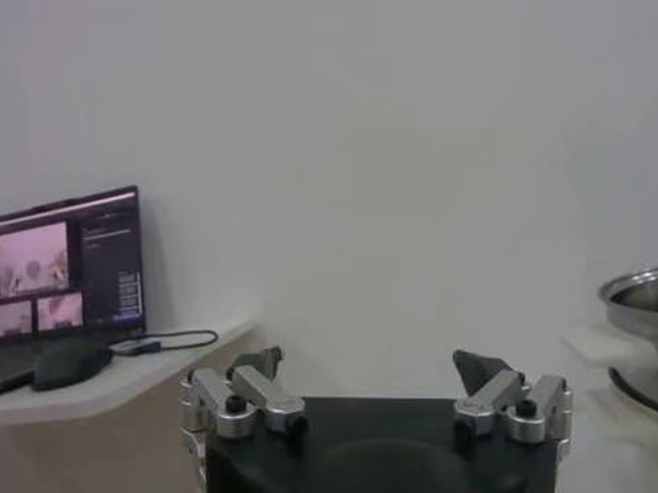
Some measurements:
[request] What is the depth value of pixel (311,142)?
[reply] 28.4 in
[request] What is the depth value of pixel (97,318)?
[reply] 30.9 in
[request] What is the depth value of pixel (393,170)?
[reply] 27.0 in
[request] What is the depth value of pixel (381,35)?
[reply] 26.9 in
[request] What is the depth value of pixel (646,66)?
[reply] 22.7 in
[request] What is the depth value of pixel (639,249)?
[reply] 23.1 in
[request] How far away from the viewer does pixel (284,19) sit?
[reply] 28.8 in
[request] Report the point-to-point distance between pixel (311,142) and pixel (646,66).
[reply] 19.3 in
